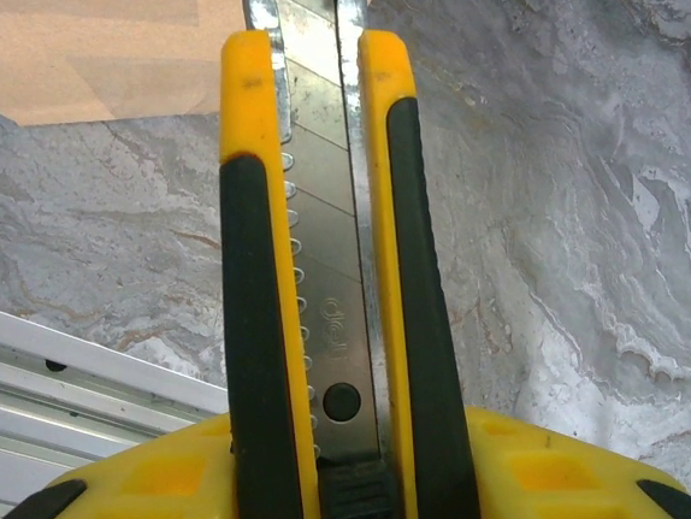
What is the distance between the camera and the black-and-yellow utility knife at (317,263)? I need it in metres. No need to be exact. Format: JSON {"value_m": 0.07}
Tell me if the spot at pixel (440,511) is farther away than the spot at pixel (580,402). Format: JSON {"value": false}
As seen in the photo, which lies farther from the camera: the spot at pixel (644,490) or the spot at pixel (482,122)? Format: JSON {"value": "spot at pixel (482,122)"}
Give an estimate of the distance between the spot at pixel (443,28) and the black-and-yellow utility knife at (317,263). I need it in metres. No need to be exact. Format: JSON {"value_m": 0.24}
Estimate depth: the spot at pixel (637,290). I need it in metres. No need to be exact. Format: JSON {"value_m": 0.31}
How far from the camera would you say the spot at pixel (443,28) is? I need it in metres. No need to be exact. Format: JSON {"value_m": 0.26}
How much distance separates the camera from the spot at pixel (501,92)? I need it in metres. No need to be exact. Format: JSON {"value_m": 0.27}
